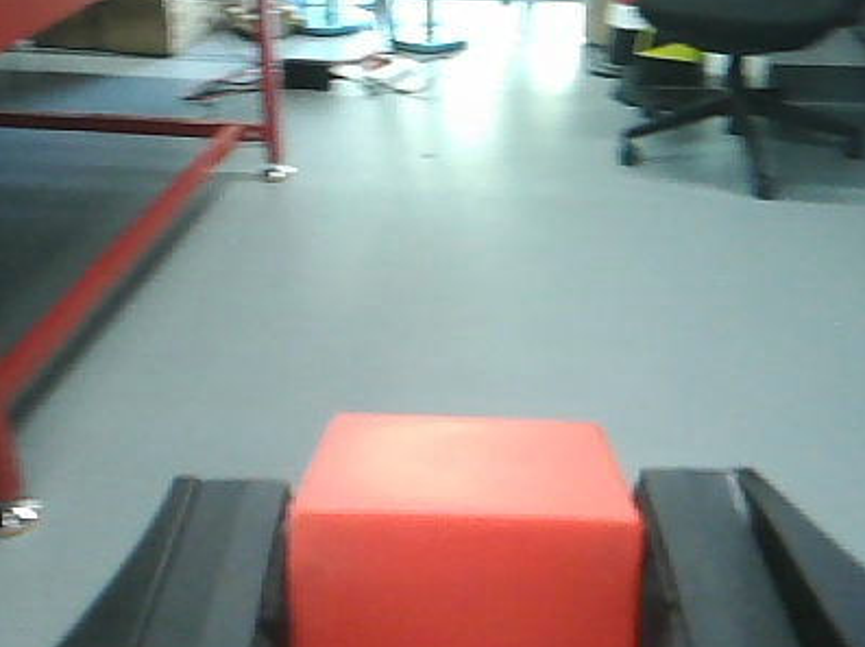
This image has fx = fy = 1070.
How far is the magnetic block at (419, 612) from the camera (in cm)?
9.9
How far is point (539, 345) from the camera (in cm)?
210.7
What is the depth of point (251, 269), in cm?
241.1
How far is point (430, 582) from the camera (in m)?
0.096
